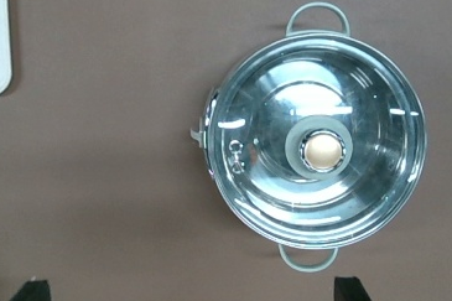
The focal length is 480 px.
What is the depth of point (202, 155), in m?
0.67
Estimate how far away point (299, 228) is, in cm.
55.4
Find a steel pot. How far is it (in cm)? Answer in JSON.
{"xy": [311, 134], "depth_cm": 48.0}
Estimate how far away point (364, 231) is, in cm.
53.7
